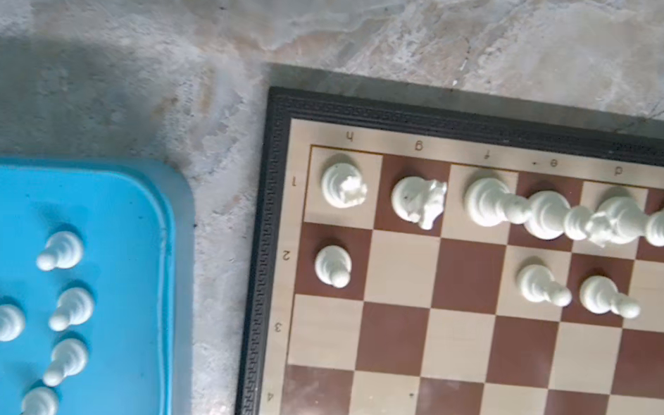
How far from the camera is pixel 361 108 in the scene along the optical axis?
8.16 inches

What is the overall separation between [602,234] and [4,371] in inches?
11.11

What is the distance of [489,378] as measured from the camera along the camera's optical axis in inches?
9.15

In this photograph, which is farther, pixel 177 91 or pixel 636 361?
pixel 636 361

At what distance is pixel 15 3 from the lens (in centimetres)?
19.4

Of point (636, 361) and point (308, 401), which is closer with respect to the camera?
point (308, 401)

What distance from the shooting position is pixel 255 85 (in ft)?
0.702

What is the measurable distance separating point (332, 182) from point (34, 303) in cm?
14.7

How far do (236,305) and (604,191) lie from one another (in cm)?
17.7

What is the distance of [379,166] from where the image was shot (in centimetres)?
21.1

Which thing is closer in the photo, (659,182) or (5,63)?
(5,63)

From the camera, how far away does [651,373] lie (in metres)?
0.245

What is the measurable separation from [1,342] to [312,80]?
0.605 feet

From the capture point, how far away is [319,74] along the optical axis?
0.218 m

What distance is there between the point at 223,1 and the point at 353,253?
0.120 m

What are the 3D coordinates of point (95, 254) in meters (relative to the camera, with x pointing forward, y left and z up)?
(0.210, 0.110, -0.020)

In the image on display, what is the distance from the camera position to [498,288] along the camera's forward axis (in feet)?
0.745

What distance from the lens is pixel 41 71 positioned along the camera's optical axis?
0.199m

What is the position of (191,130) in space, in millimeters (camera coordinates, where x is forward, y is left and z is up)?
(212, 66, 33)

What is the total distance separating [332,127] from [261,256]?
6.1cm

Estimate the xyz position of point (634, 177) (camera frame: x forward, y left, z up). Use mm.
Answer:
(231, -136, 13)
